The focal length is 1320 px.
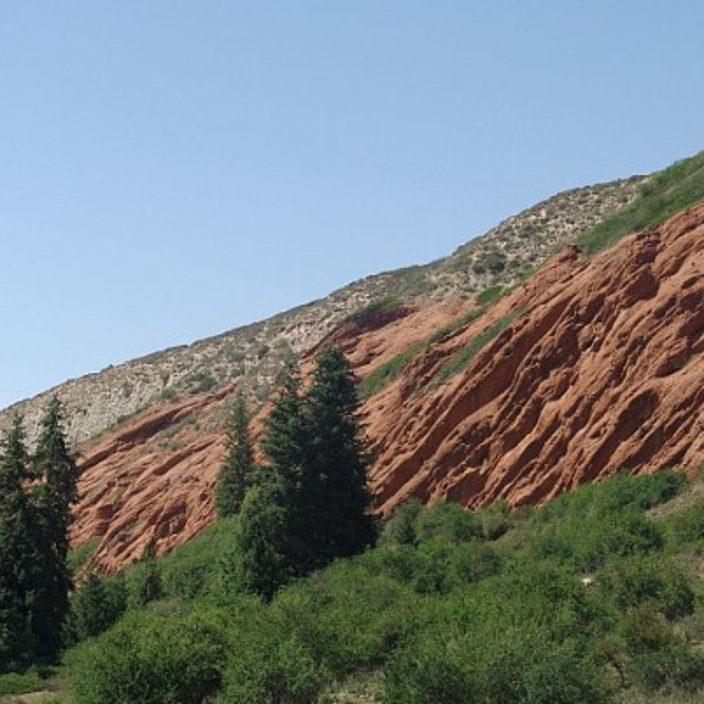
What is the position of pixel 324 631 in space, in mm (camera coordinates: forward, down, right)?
(36773, 7833, -760)

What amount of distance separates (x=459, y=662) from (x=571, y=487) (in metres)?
28.0

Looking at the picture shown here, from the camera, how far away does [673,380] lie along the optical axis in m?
52.2

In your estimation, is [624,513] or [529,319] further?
[529,319]

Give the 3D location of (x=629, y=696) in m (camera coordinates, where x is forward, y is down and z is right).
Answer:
(29.00, 7.60, 6.13)

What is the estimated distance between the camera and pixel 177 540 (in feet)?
254

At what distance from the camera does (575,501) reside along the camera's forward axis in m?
50.5

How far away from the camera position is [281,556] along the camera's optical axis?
54.1 metres

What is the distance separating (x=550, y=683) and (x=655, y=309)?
33.2 meters

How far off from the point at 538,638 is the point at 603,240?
43.4 meters

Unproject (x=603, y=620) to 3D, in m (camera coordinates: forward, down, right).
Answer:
(33.21, 6.79, 6.35)

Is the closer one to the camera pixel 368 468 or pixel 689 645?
pixel 689 645

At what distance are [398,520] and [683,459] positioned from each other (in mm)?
14090

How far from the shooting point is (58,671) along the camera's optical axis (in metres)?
49.1

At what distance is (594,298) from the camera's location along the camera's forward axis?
60.2 meters

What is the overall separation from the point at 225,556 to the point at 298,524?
3459 millimetres

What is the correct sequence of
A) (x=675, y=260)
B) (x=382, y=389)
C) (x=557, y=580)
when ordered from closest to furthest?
1. (x=557, y=580)
2. (x=675, y=260)
3. (x=382, y=389)

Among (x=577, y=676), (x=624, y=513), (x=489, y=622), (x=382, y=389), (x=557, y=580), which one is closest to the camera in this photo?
(x=577, y=676)

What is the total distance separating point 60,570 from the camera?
58.7 m

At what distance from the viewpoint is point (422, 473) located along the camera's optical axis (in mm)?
62208

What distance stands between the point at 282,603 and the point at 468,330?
34.4 meters

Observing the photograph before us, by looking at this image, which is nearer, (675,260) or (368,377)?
(675,260)

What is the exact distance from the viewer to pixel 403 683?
26533mm
